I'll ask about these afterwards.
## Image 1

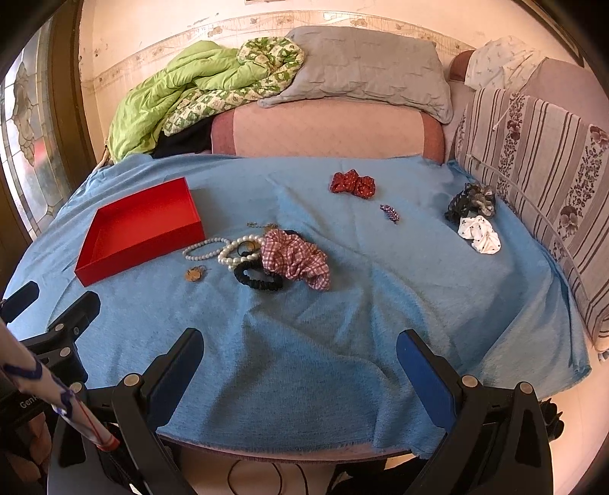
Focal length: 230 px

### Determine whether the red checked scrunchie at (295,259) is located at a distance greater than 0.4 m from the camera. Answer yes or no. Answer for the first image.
no

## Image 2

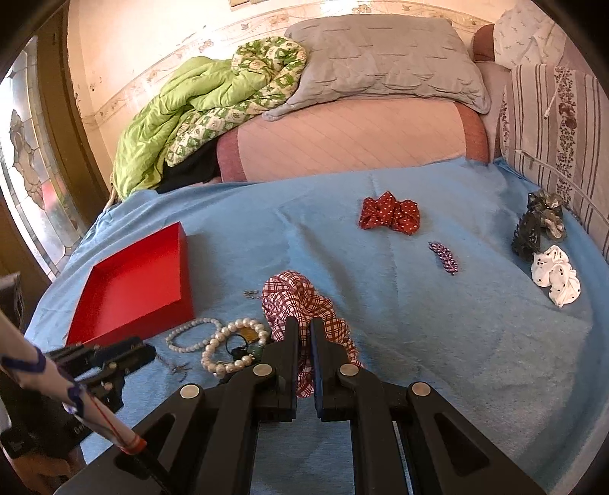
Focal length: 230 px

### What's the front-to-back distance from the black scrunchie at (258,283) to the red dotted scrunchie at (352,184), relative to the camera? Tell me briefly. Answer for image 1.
The gap is 0.176 m.

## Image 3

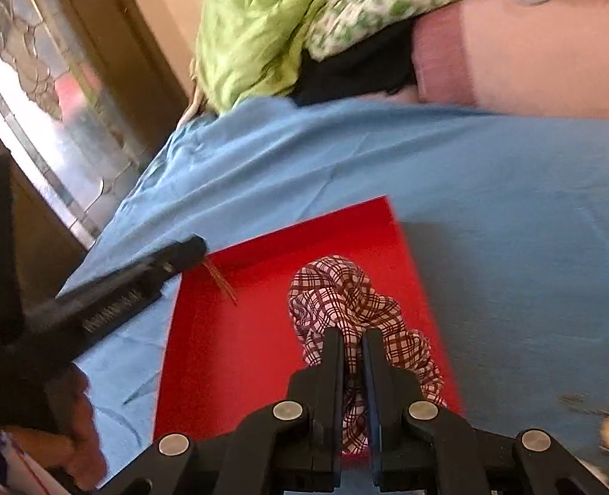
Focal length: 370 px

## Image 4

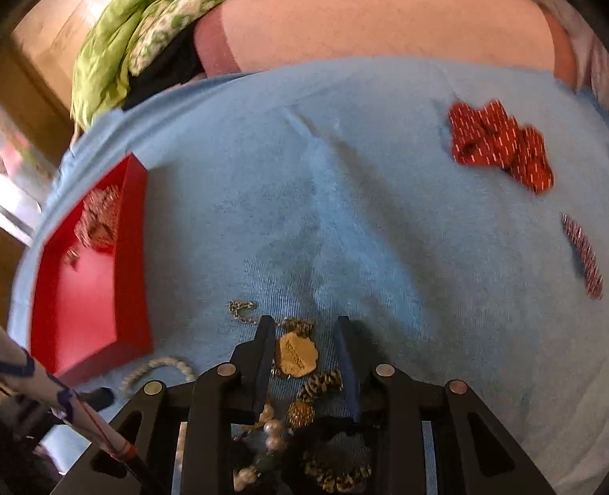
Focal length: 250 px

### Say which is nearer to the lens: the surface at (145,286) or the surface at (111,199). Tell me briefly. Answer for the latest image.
the surface at (145,286)

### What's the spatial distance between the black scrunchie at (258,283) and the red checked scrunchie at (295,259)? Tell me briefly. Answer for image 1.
roughly 0.049 m

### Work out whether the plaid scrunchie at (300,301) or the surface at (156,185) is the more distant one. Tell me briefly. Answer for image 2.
I'd go with the surface at (156,185).

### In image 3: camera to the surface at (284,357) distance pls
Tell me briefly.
Depth: 0.308 m.

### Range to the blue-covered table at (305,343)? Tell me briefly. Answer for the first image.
Estimated at 0.210 m.

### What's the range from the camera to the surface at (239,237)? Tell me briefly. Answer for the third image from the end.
The camera is 0.390 m from the surface at (239,237).

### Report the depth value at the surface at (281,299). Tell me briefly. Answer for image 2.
I'd estimate 0.145 m.

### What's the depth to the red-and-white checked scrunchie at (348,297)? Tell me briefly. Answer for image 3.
Depth: 0.146 m.

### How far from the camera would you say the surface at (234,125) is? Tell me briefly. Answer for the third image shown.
0.676 m from the camera.

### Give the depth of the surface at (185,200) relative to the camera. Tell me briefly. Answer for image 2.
About 0.590 m from the camera.

